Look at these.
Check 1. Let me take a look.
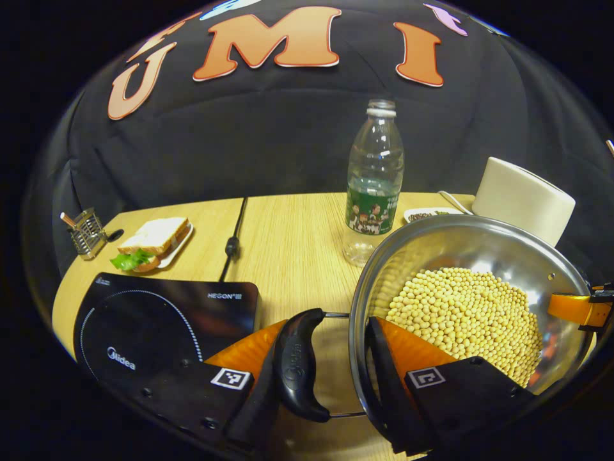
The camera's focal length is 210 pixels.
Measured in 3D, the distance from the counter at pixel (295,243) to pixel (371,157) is 8 inches.
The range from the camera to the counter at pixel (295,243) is 13 inches.
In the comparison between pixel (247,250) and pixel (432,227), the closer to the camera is pixel (432,227).
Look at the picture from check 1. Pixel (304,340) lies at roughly 4 inches from the camera.
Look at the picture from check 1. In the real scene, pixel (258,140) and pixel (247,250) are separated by 13 inches, point to point.
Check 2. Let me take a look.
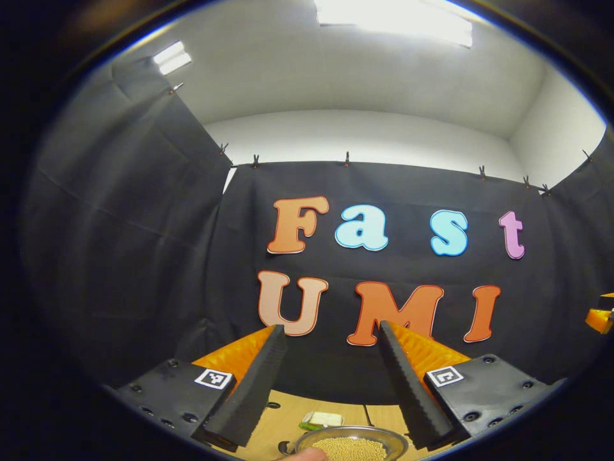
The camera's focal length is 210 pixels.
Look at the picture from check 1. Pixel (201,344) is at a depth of 5 inches.
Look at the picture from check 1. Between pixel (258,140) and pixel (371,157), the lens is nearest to pixel (371,157).
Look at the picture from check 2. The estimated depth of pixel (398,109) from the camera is 74 inches.
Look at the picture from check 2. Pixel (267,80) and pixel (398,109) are 64 inches apart.
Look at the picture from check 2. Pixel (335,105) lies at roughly 82 inches from the camera.
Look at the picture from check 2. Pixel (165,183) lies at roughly 28 inches from the camera.
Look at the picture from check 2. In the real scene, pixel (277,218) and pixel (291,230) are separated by 4 inches, point to point.
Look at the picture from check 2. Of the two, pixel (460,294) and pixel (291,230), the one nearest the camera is pixel (460,294).
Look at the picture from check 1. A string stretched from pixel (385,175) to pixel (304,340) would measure 7 inches.
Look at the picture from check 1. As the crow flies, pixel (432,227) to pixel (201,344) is 9 inches.
